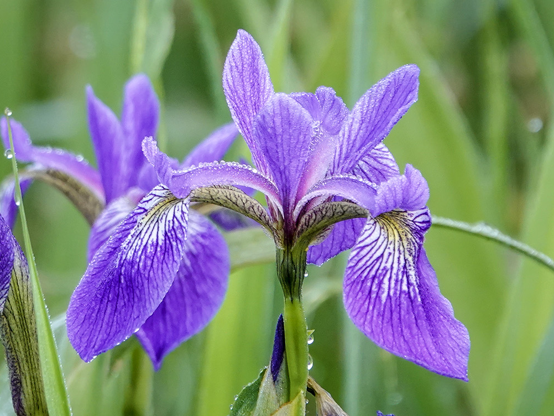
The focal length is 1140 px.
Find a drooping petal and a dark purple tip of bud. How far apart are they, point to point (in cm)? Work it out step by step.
Drooping petal: pixel (129, 274), depth ≈ 23.4 cm
Dark purple tip of bud: pixel (277, 349), depth ≈ 23.6 cm
Offset across the image ≈ 3.4 cm
Depth offset = 23.6 - 23.4 = 0.2 cm
Straight-line distance = √(offset across the image² + depth offset²) = √(3.4² + 0.2²) = 3.4 cm
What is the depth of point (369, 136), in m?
0.24
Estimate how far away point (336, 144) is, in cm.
24.7
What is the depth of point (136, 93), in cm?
30.5
